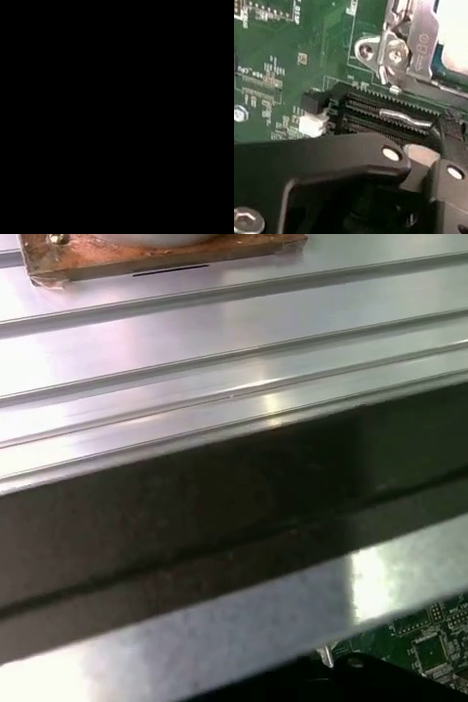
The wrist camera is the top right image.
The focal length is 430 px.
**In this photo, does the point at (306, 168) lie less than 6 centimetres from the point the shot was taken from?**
no

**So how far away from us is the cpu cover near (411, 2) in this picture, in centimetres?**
about 14.7 centimetres

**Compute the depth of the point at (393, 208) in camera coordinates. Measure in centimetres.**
about 10.7 centimetres

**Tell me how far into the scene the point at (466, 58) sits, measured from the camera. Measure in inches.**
about 5.8 inches

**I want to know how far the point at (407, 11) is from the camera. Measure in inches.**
about 5.8 inches

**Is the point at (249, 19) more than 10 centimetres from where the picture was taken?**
yes

